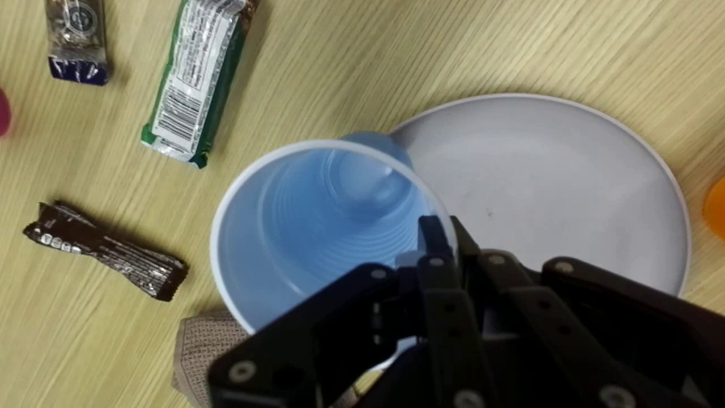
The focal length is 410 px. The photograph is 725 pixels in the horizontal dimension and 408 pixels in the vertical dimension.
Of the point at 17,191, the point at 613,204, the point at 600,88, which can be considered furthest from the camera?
the point at 17,191

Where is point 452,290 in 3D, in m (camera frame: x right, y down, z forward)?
(0.021, 0.023, 0.103)

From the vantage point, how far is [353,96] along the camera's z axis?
28.8 cm

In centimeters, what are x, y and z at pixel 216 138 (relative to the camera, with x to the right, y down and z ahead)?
(-11.3, -4.6, 31.3)

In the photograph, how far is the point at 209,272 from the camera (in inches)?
14.20

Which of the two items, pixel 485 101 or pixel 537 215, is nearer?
pixel 485 101

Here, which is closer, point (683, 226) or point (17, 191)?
point (683, 226)

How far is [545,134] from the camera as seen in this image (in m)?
0.278

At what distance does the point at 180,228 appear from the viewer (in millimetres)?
347

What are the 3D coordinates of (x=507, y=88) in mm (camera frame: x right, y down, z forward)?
(94, -74, 274)

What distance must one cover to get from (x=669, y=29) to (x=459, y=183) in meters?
0.156

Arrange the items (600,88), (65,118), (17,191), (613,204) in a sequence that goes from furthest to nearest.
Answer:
(17,191)
(65,118)
(613,204)
(600,88)

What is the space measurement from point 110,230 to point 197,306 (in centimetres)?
9.9

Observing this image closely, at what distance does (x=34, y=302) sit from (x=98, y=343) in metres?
0.071

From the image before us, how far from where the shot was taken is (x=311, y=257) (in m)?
0.221

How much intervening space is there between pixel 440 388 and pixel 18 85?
389 mm

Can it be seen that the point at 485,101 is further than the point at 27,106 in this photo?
No

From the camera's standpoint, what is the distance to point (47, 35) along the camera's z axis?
298 millimetres

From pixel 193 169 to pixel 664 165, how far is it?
332 mm

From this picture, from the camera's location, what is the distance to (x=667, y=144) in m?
0.275

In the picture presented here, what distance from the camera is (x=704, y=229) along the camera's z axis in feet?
0.965

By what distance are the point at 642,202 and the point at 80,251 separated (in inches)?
16.62

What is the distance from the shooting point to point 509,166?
0.290 meters
